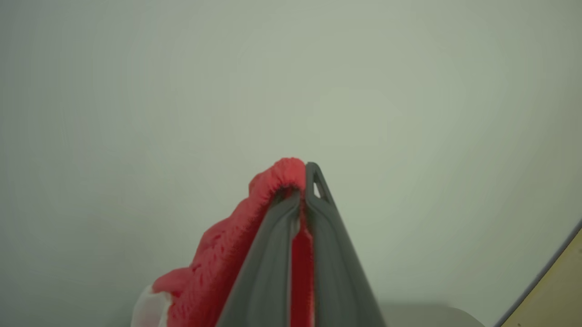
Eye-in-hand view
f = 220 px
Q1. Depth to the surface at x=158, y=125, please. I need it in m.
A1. 0.338 metres

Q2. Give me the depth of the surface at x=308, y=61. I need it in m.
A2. 0.347 metres

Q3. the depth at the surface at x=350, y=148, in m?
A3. 0.416 metres

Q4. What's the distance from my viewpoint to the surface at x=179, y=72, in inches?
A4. 12.8 inches

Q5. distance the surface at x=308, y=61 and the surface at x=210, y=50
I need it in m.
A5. 0.145 metres

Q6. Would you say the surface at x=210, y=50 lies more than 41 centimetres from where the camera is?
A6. No

